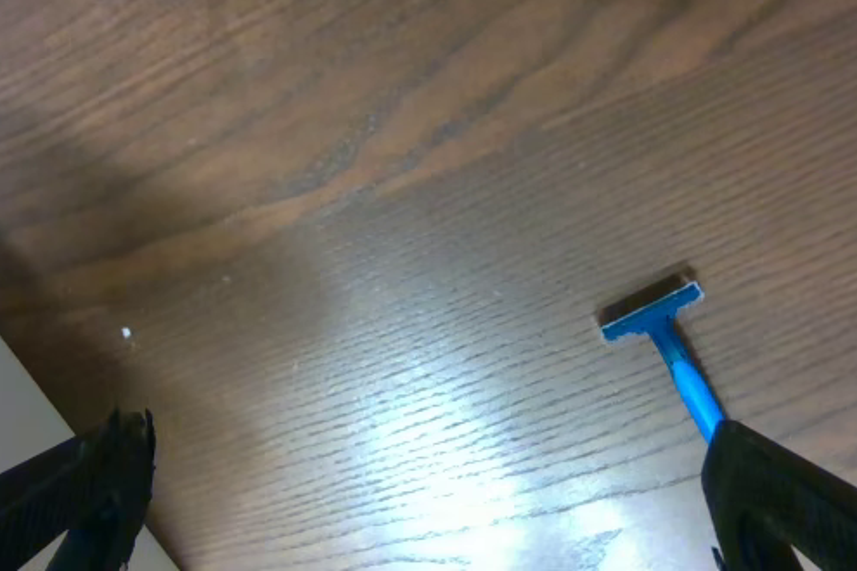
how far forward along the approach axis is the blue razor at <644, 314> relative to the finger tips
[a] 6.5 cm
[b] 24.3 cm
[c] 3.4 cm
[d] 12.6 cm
[d]
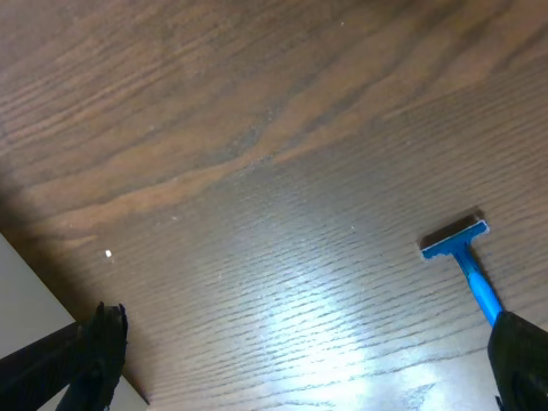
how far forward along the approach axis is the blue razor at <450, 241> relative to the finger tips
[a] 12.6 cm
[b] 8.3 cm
[a]
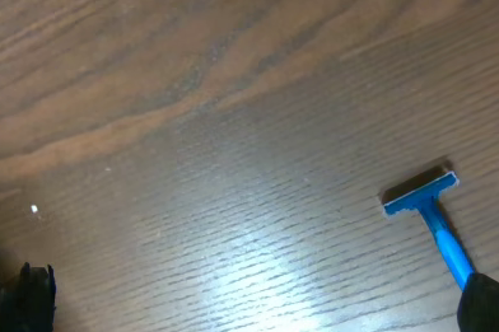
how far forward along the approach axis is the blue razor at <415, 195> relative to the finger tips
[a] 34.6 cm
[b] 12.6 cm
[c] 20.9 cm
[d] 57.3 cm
[b]
